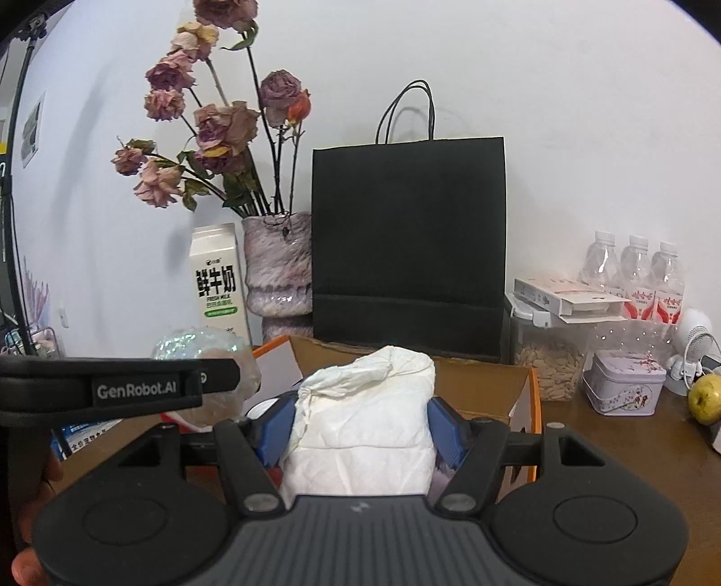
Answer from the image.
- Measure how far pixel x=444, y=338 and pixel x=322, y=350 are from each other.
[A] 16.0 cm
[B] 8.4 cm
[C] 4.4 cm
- A
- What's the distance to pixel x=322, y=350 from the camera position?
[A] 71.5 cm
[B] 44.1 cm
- B
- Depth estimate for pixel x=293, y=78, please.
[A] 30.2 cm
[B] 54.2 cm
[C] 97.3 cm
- A
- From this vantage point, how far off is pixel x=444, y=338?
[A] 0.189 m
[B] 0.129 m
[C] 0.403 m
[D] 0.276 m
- C
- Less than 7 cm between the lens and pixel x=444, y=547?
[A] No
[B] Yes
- B
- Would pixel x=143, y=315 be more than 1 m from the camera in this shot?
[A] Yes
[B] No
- B
